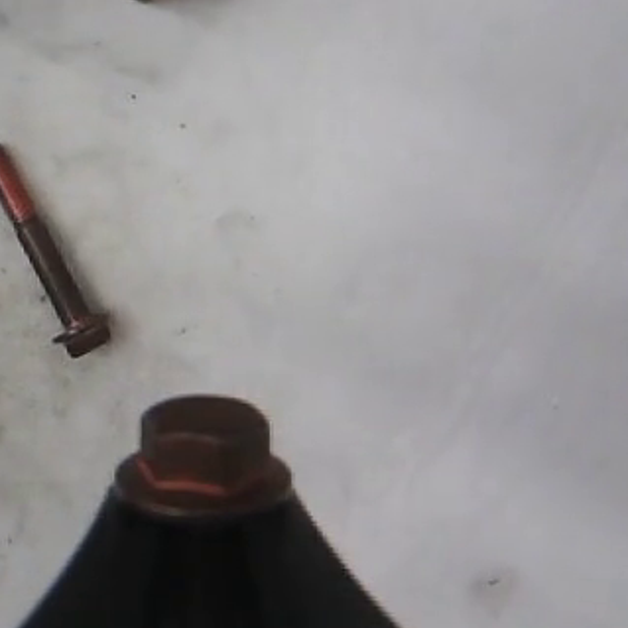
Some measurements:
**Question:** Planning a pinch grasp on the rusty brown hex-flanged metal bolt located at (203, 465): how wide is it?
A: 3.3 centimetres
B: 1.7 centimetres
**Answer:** B

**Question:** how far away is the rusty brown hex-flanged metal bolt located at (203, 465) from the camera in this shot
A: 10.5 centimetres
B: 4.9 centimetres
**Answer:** A

